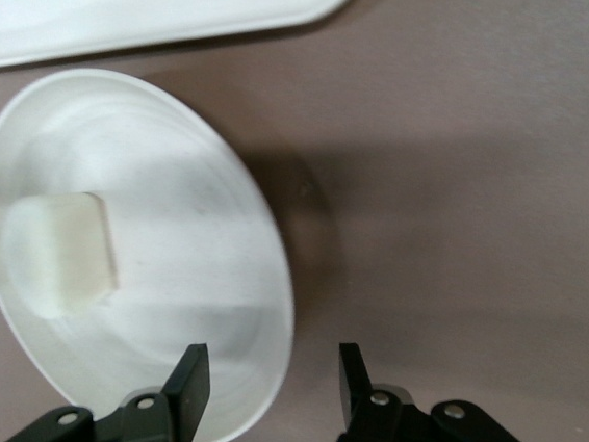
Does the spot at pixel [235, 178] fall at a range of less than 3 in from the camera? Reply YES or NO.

NO.

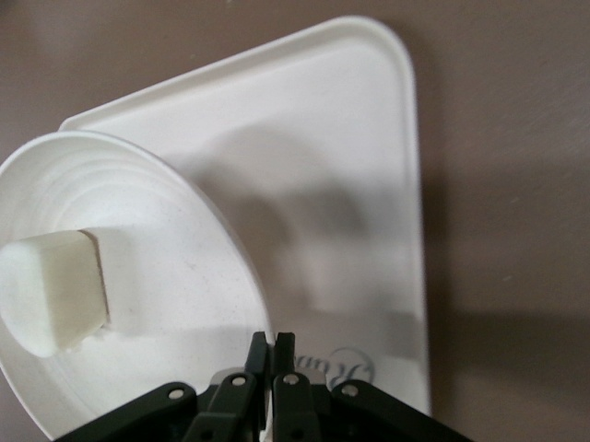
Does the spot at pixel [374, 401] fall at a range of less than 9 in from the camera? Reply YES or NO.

YES.

